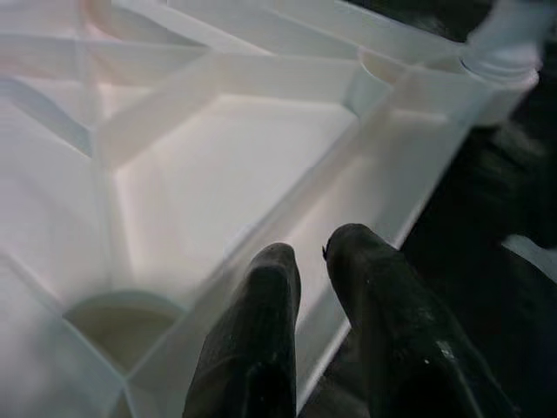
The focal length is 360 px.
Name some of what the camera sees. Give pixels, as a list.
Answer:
- empty round socket (122, 322)

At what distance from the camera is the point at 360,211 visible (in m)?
0.157

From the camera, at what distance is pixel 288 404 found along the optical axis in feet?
0.199

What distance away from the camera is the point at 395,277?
0.069m

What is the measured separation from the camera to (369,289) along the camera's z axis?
0.070m

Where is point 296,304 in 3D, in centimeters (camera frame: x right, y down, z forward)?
(0.3, 2.1, 7.7)

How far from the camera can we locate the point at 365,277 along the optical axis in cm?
7.4

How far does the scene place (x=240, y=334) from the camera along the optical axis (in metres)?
0.062

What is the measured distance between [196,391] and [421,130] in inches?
7.01

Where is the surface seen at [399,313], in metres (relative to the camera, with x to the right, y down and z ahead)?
(0.020, 0.019, 0.062)

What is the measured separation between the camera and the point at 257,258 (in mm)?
86

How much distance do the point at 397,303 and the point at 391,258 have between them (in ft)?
0.046

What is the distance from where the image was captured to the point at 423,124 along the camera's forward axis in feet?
0.645
